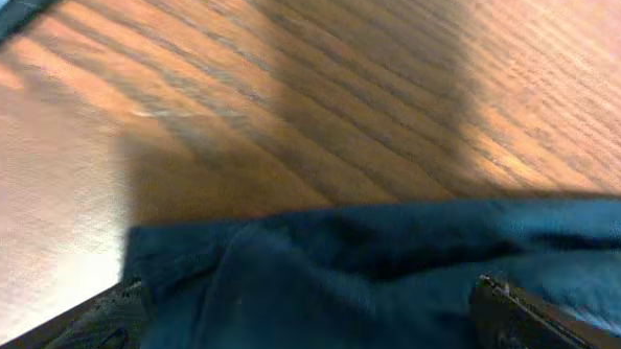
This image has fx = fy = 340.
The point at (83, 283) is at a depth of 12 cm.
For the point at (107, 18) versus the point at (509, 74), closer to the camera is the point at (107, 18).
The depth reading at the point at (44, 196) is 12 cm.
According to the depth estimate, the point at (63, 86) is 12 cm from the camera.
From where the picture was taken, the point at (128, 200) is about 12 cm away.
